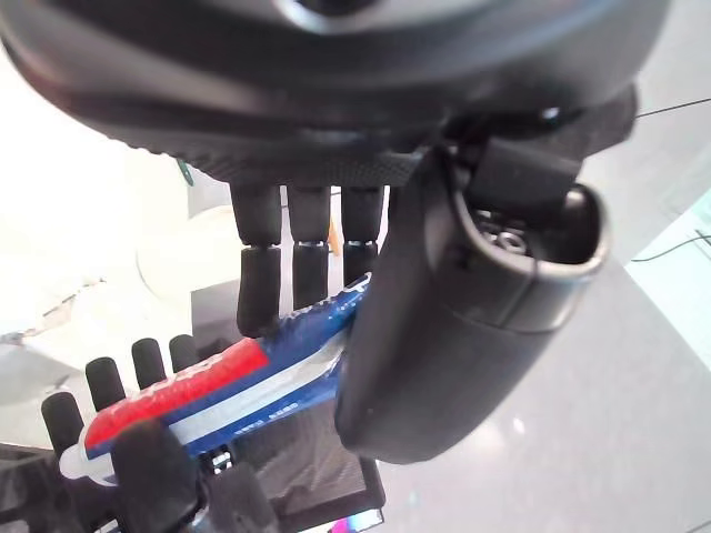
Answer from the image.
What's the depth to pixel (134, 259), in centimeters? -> 39.4
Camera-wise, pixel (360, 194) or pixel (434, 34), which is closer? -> pixel (434, 34)
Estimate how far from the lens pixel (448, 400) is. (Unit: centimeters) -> 7.2
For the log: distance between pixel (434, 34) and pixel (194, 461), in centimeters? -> 15.6
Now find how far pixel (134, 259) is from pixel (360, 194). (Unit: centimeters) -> 38.0
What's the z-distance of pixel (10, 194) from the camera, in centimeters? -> 33.3
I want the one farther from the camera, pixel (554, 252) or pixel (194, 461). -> pixel (194, 461)
